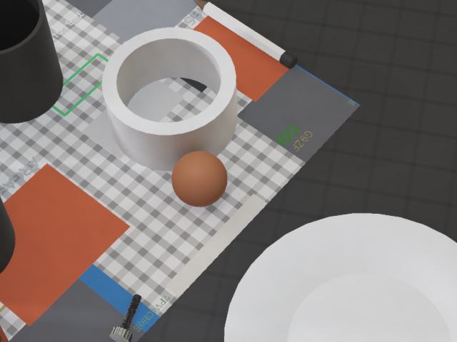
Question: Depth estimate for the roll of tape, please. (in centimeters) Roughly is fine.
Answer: The camera is separated from the roll of tape by 80 cm.

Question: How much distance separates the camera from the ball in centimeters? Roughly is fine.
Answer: The picture puts the ball at a depth of 72 cm.

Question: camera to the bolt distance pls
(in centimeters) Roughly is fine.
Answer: Relative to the camera, the bolt sits at a depth of 70 cm.

